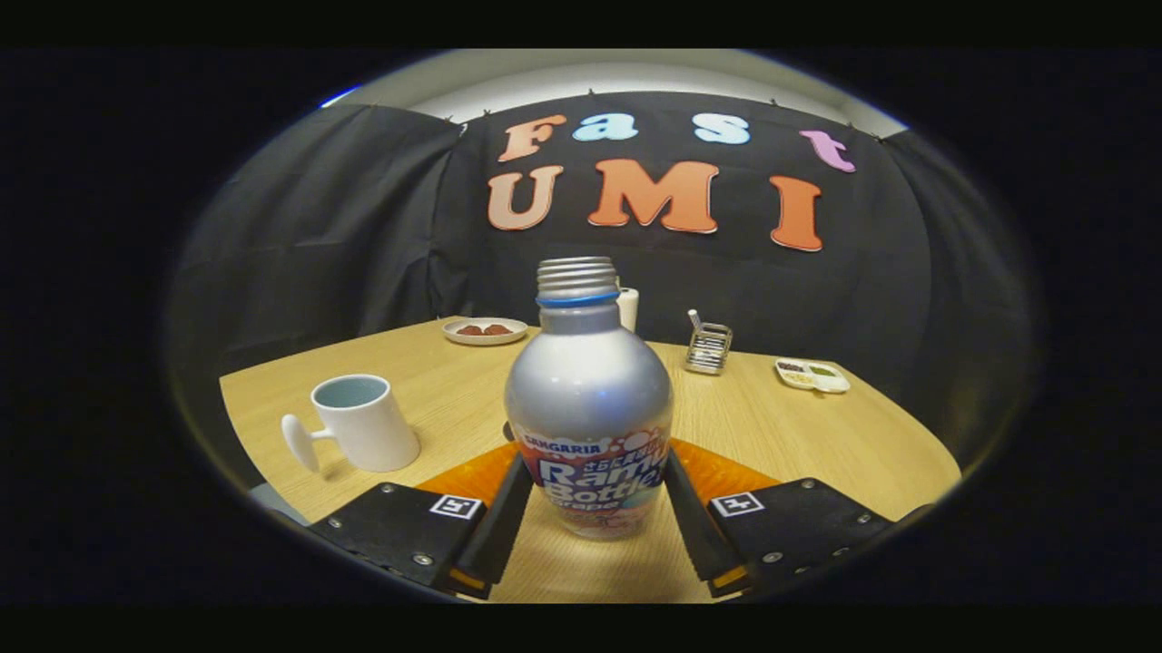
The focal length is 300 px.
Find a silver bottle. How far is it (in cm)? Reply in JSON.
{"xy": [588, 408], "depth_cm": 9.1}
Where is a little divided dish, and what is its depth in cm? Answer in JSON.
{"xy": [812, 375], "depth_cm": 50.1}
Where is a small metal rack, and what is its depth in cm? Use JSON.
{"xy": [708, 349], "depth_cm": 53.9}
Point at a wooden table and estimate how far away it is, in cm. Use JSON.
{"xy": [817, 435], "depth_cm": 29.7}
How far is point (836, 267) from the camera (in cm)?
63.5
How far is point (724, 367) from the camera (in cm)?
57.3
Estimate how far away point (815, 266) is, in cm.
66.2
